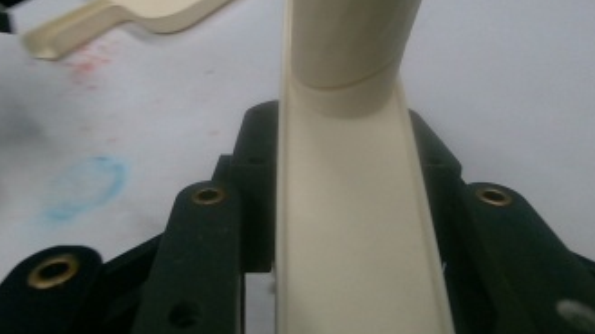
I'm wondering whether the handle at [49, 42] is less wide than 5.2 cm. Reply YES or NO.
YES

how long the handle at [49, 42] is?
8.7 cm

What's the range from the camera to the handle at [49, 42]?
34.1 cm

